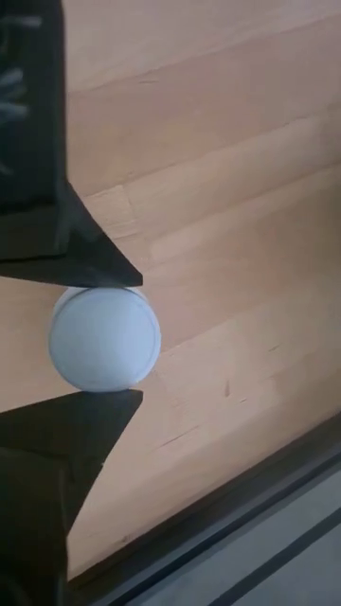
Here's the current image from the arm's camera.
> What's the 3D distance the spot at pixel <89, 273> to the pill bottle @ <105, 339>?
As the crow flies, the spot at pixel <89, 273> to the pill bottle @ <105, 339> is 2.4 cm.
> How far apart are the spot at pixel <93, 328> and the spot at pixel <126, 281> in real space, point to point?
distance from the spot at pixel <93, 328> to the spot at pixel <126, 281> is roughly 1.7 cm
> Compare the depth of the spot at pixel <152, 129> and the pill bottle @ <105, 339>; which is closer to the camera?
Comparing how far the spot at pixel <152, 129> and the pill bottle @ <105, 339> are from the camera, the nearer is the pill bottle @ <105, 339>.
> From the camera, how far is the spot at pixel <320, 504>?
From the viewpoint of this photo, the spot at pixel <320, 504> is 19.6 cm away.
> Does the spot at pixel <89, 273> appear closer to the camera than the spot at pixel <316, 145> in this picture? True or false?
true
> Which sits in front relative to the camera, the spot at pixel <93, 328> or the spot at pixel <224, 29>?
Checking the spot at pixel <93, 328> against the spot at pixel <224, 29>, the one with less depth is the spot at pixel <93, 328>.
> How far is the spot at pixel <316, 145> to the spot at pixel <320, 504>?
The straight-line distance between the spot at pixel <316, 145> and the spot at pixel <320, 504> is 22.3 cm.
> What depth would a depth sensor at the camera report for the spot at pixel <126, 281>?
The spot at pixel <126, 281> appears at a camera distance of 9.2 cm.
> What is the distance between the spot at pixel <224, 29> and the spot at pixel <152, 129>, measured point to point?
The segment joining the spot at pixel <224, 29> and the spot at pixel <152, 129> has a length of 6.5 cm.
